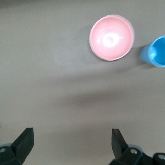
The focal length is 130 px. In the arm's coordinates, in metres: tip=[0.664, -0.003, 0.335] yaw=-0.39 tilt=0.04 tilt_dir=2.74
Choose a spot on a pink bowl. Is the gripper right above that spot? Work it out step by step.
Pink bowl: pixel (111, 37)
Going straight down, the gripper lands at: (82, 88)
Gap right in the picture ≈ 0.101 m
Gap up in the picture ≈ 0.179 m
Picture right, in the arm's axes = (cos(yaw), sin(yaw)) = (cos(-0.39), sin(-0.39)) = (0.925, -0.380)
Picture up, in the arm's axes = (-sin(yaw), cos(yaw)) = (0.380, 0.925)
Move = gap right × picture right + gap up × picture up = 0.101 × (0.925, -0.380) + 0.179 × (0.380, 0.925) = (0.161, 0.127) m
Goal = tip + move = (0.664, -0.003) + (0.161, 0.127) = (0.825, 0.124) m
Distance to move = √(0.161² + 0.127²) = 0.205 m
Lined up (within 0.02 m)? 0.205 ≥ 0.02, so no
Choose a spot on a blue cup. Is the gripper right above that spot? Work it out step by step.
Blue cup: pixel (164, 51)
Going straight down, the gripper lands at: (82, 88)
Gap right in the picture ≈ 0.258 m
Gap up in the picture ≈ 0.127 m
Picture right, in the arm's axes = (cos(yaw), sin(yaw)) = (cos(-0.39), sin(-0.39)) = (0.925, -0.380)
Picture up, in the arm's axes = (-sin(yaw), cos(yaw)) = (0.380, 0.925)
Move = gap right × picture right + gap up × picture up = 0.258 × (0.925, -0.380) + 0.127 × (0.380, 0.925) = (0.287, 0.019) m
Goal = tip + move = (0.664, -0.003) + (0.287, 0.019) = (0.951, 0.016) m
Distance to move = √(0.287² + 0.019²) = 0.288 m
Lined up (within 0.02 m)? 0.288 ≥ 0.02, so no
